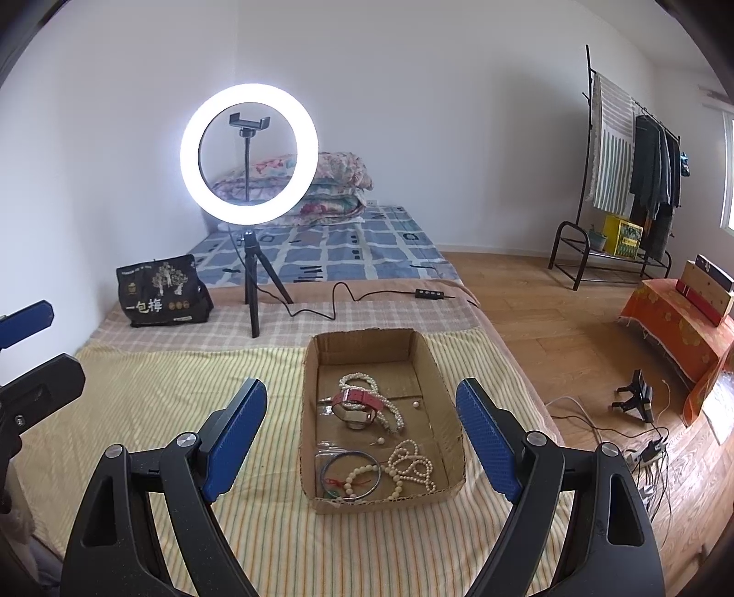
Under 30 centimeters from the camera, the tripod seen at (x=251, y=277)?
no
does the camera sit more than 70 centimeters from the yellow striped cloth seen at (x=161, y=404)
no
how far is the yellow striped cloth seen at (x=161, y=404) from the tripod seen at (x=251, y=277) in real life
(Unit: centimetres)
29.1 centimeters
Estimate how far from the lens the black printed bag seen at (x=161, y=292) is. (Unit: centimetres)
51.4 centimeters
Of the two, point (x=134, y=224) and the wooden floor seen at (x=574, y=331), which is closest to the camera?
point (x=134, y=224)
Of point (x=582, y=204) and point (x=180, y=196), which has the smaller depth?
point (x=180, y=196)
Of the two, point (x=426, y=305) and point (x=266, y=514), which is closest to the camera?
point (x=266, y=514)
Is point (x=193, y=118) located more distant from the camera compared to point (x=178, y=124)?
no
